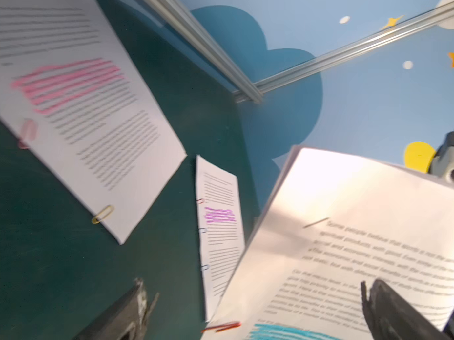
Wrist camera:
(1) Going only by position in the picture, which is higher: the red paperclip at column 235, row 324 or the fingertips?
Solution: The fingertips.
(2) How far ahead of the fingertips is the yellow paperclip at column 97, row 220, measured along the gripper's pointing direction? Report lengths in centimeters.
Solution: 13.4 cm.
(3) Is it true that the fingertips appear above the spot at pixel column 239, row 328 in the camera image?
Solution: Yes.
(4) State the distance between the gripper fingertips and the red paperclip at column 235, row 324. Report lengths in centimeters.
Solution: 7.0 cm.
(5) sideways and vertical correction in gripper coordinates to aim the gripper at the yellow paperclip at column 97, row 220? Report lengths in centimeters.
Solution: Left: 18.4 cm and down: 8.2 cm.
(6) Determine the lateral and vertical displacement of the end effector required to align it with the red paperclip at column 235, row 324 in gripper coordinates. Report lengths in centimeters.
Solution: Left: 1.5 cm and down: 6.5 cm.
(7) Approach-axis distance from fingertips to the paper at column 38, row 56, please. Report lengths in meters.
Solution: 0.193 m.
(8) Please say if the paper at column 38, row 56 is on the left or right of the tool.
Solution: Left.
